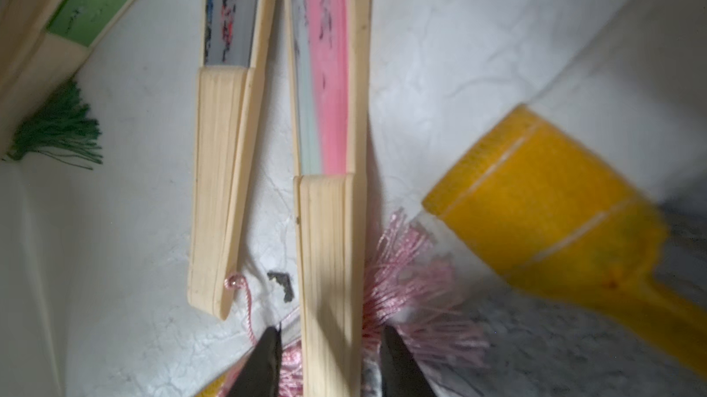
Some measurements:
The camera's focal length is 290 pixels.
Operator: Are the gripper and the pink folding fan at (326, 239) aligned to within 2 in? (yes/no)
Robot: Yes.
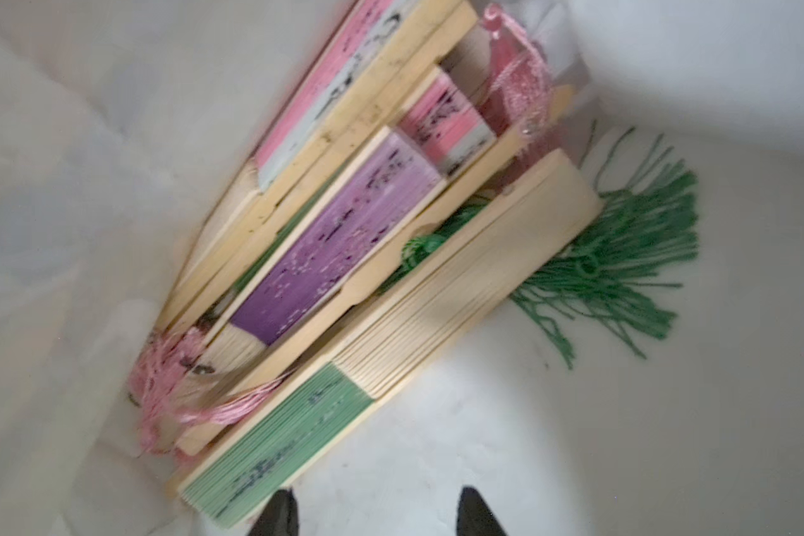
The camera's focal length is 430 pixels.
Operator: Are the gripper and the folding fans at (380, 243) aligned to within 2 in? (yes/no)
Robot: Yes.
